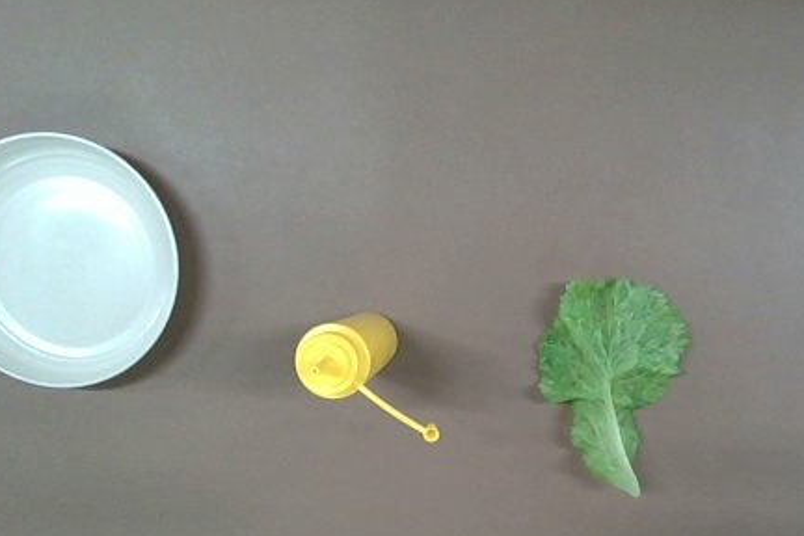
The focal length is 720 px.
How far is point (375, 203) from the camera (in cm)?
57.8
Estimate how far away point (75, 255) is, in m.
0.578
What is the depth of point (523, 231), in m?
0.580
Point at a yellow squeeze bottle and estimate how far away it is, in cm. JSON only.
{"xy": [345, 356], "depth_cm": 44.2}
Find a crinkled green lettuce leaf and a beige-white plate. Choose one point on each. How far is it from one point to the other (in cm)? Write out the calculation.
Crinkled green lettuce leaf: pixel (611, 350), depth ≈ 57.1 cm
Beige-white plate: pixel (53, 257), depth ≈ 57.9 cm
Gap in the image plane ≈ 45.6 cm
Depth gap = 57.9 − 57.1 = 0.8 cm
Straight-line distance = √(gap in the image plane² + depth gap²) = √(45.6² + 0.8²) = 45.6 cm
